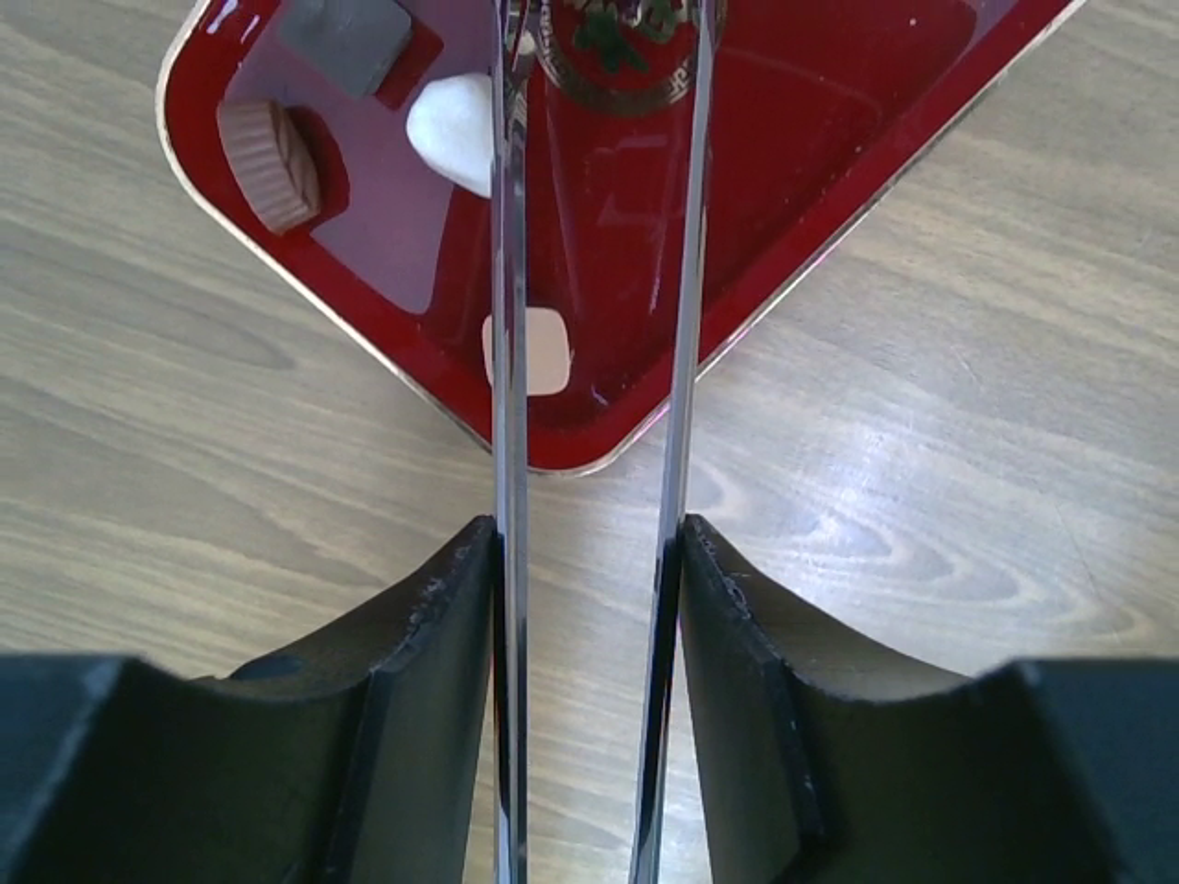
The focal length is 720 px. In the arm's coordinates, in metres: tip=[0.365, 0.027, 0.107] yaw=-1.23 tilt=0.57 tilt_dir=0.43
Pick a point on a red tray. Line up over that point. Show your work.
Red tray: pixel (837, 91)
Going straight down, the gripper lands at: (606, 421)
Gap right in the image ≈ 0.066 m
Gap up in the image ≈ 0.096 m
Image right, in the arm's axes = (cos(yaw), sin(yaw)) = (cos(-1.23), sin(-1.23)) = (0.334, -0.942)
Image up, in the arm's axes = (-sin(yaw), cos(yaw)) = (0.942, 0.334)
Move = gap right · image right + gap up · image up = 0.066 · (0.334, -0.942) + 0.096 · (0.942, 0.334) = (0.112, -0.030) m
Goal = tip + move = (0.365, 0.027) + (0.112, -0.030) = (0.477, -0.003) m
Length of the move = √(0.112² + (-0.030)²) = 0.116 m
Lined up before the move (within 0.02 m)? 0.116 ≥ 0.02, so no
